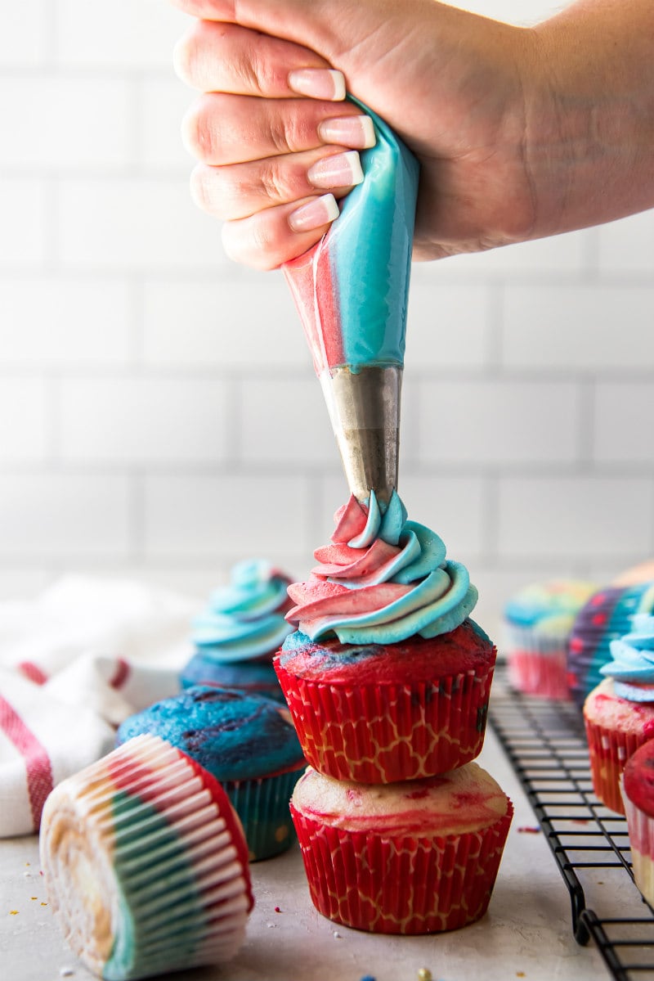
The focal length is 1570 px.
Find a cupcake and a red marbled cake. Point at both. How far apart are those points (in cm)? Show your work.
Cupcake: pixel (387, 652), depth ~ 49.4 cm
Red marbled cake: pixel (388, 703), depth ~ 49.0 cm
Gap in the image plane ~ 1.5 cm
Depth gap = 49.4 - 49.0 = 0.4 cm
Distance = sqrt(gap in the image plane**2 + depth gap**2) = sqrt(1.5**2 + 0.4**2) = 1.6 cm
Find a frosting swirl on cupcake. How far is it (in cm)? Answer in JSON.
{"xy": [380, 579], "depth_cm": 49.7}
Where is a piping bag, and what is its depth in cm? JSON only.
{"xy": [364, 312], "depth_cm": 50.0}
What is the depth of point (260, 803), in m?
0.55
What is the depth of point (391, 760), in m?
0.50
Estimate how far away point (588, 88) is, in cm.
52.3
